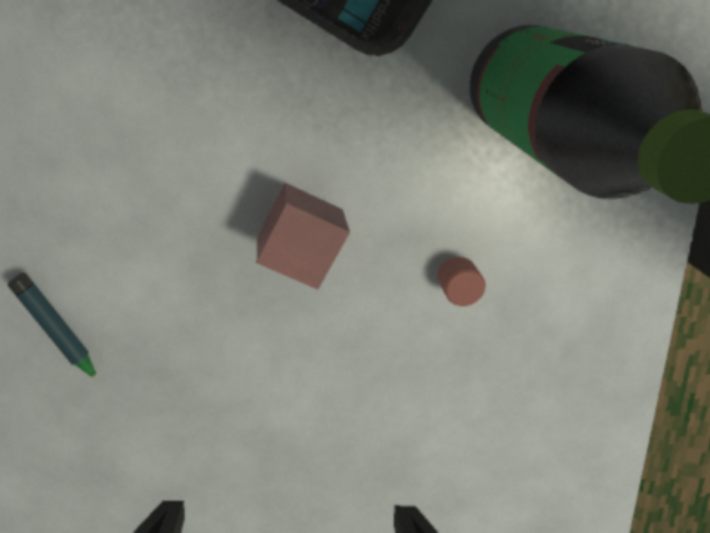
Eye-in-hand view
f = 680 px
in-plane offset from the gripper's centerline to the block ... 0.004 m to the right and 0.007 m up.
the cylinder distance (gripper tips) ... 0.304 m.
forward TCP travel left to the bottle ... 0.146 m.
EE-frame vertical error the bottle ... 0.074 m up.
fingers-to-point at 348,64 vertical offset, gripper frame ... 0.101 m up.
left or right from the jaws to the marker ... Left.
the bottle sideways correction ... 0.118 m to the right.
